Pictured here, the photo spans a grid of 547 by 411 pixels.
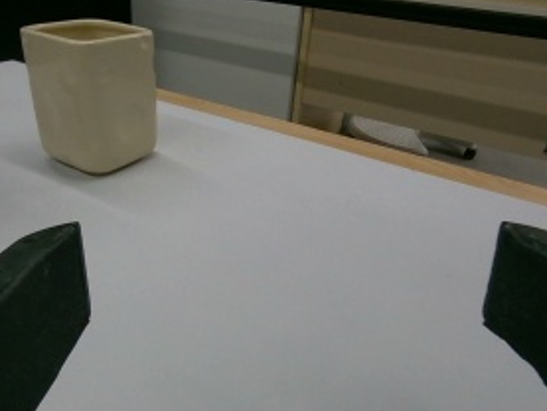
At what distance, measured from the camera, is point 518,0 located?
1.074 meters

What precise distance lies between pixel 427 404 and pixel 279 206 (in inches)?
7.01

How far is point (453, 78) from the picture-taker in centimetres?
133.4

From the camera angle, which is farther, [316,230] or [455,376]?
[316,230]

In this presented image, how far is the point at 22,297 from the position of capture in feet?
0.217

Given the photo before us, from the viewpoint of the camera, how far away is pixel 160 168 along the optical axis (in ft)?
1.208

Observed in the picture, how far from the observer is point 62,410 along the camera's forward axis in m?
0.170

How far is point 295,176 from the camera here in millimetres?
381

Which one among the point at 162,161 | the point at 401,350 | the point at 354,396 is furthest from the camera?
the point at 162,161

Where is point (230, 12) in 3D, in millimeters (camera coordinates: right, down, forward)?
(-158, -695, 1546)

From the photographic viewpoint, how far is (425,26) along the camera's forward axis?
1.310 meters

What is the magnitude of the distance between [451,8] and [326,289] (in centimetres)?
95.1

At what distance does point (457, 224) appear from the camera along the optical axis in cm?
33.8

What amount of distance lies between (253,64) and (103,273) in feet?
4.773

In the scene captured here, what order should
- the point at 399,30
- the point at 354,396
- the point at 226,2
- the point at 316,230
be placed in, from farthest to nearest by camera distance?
the point at 226,2 > the point at 399,30 > the point at 316,230 > the point at 354,396

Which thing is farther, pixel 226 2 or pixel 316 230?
pixel 226 2

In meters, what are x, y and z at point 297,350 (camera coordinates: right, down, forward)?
(0.012, 0.072, 0.212)

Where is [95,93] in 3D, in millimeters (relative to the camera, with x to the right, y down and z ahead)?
(-130, -82, 306)

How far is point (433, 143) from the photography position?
2.108 meters

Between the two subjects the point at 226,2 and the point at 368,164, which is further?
the point at 226,2

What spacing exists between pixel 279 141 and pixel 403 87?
3.595 feet

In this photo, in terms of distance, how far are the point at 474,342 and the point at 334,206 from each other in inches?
5.74

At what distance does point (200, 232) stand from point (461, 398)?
0.180m
